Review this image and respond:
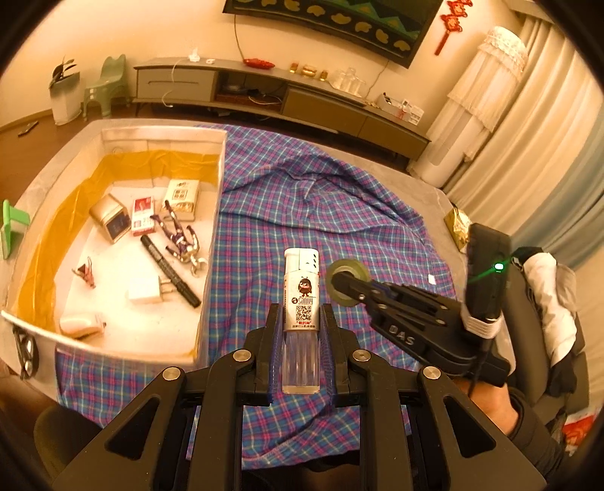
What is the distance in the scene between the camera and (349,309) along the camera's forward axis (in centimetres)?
32.8

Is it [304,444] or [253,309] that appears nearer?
[304,444]

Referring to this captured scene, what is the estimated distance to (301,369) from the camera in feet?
0.357

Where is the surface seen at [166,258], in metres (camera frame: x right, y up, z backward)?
(-0.183, -0.010, -0.287)

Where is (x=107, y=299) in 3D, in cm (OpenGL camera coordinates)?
(-24.9, -6.3, -22.2)

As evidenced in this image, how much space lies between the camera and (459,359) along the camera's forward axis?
4.34 inches

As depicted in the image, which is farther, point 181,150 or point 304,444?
point 181,150

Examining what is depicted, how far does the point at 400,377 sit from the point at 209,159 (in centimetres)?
36.7

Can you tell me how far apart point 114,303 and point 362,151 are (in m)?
1.879

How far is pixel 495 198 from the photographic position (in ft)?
4.435

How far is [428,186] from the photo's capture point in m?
0.737

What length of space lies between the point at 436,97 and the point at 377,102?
0.611 metres

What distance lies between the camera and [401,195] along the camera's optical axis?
1.997 ft

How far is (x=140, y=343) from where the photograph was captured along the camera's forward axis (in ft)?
0.697

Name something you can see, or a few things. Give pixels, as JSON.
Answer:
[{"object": "white box", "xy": [211, 226]}, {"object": "white-and-clear lighter", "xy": [302, 302]}]

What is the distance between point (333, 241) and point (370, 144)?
170.0 centimetres

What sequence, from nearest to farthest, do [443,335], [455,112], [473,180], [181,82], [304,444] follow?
[443,335]
[304,444]
[181,82]
[455,112]
[473,180]

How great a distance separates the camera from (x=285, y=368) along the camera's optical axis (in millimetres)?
111
